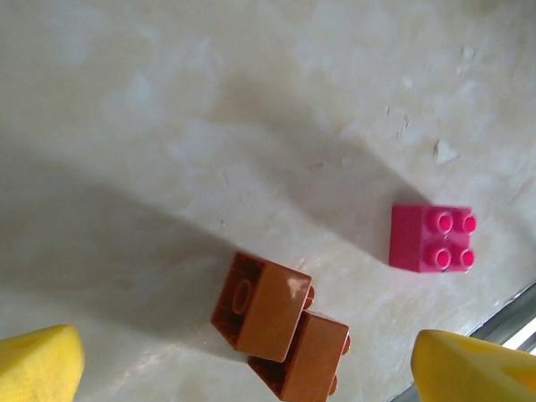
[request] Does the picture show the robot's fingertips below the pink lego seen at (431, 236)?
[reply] Yes.
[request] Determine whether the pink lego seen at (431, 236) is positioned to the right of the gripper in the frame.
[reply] yes
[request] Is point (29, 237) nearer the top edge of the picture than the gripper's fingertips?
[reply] Yes.
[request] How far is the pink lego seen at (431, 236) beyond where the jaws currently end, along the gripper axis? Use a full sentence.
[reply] Ignoring sideways offset, the pink lego seen at (431, 236) is ahead of the fingertips along the tool axis by 71 mm.
